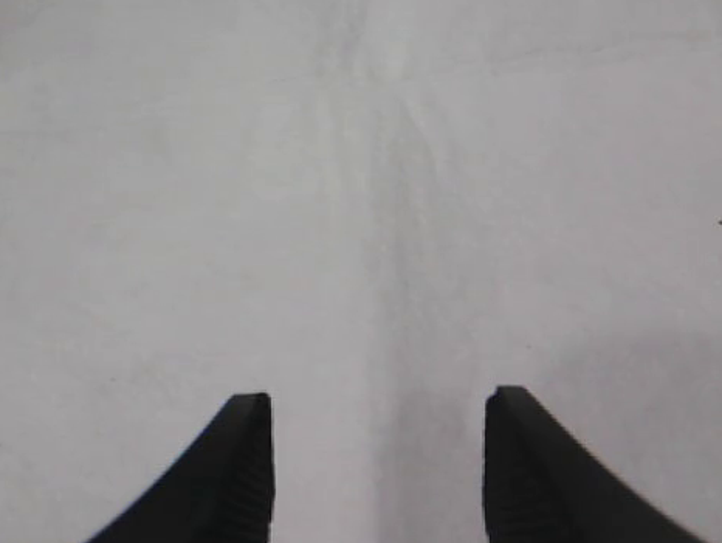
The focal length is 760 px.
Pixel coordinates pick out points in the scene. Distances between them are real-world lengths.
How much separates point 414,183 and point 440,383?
0.071 meters

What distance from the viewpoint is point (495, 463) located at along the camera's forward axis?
0.097m

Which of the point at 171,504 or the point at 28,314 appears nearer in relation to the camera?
the point at 171,504

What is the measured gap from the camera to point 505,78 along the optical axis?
0.876 feet

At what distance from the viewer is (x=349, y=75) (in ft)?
0.911

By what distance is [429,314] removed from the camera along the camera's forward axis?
217 millimetres

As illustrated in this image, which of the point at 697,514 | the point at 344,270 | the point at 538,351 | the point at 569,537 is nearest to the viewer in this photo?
the point at 569,537

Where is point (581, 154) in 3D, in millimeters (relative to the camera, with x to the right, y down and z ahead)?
(72, -38, 243)

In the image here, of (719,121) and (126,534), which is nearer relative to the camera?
(126,534)

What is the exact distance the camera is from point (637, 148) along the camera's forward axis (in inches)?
9.52

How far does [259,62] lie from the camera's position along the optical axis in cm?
28.7

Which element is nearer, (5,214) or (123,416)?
(123,416)

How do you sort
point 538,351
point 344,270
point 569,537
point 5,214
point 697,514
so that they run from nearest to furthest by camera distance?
point 569,537, point 697,514, point 538,351, point 344,270, point 5,214

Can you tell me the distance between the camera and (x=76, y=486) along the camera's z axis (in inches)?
7.93

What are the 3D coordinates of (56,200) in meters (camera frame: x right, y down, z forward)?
(-0.103, -0.024, 0.258)

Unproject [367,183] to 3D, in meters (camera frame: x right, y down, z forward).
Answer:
(0.002, -0.029, 0.247)

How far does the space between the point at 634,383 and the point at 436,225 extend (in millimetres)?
74

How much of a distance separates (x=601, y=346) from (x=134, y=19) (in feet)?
0.747

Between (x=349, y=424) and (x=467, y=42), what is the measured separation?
0.505 feet

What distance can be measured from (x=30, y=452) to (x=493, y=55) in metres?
0.198

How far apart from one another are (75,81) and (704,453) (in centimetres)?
25.0

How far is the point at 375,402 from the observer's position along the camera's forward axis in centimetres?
20.4

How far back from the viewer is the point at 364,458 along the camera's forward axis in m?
0.196
